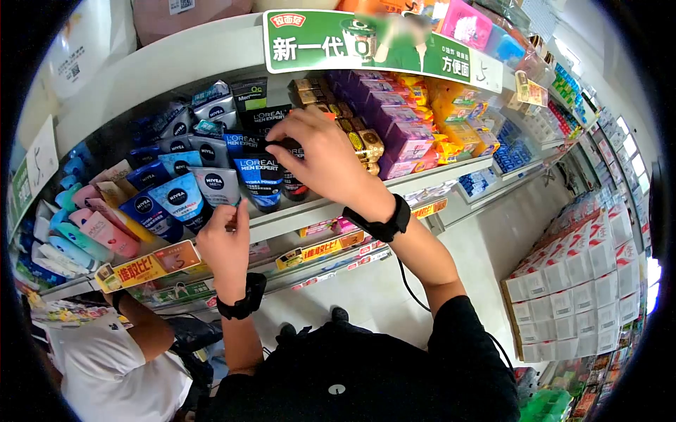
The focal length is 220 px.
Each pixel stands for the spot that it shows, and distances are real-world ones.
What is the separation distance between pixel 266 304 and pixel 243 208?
113.7 cm

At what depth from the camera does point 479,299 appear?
139.5 cm

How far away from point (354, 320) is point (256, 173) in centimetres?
144.4

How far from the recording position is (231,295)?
0.27 m

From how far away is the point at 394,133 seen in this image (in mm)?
358

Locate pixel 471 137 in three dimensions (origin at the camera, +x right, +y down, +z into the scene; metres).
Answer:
(0.391, -0.215, 0.517)

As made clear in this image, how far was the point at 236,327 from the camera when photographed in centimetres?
29.9

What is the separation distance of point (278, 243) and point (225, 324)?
362 mm

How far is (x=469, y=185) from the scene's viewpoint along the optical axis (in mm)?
1402

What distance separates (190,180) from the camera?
9.47 inches

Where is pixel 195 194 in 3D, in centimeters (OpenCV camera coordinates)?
(-20.5, -2.5, 26.3)

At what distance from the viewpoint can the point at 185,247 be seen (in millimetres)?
299

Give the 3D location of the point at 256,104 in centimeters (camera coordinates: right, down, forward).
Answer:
(-15.4, -20.4, 35.7)

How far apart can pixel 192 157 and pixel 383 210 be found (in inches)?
10.86

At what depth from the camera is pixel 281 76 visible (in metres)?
0.53

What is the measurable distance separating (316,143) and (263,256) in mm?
493

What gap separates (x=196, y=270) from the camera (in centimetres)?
53.4
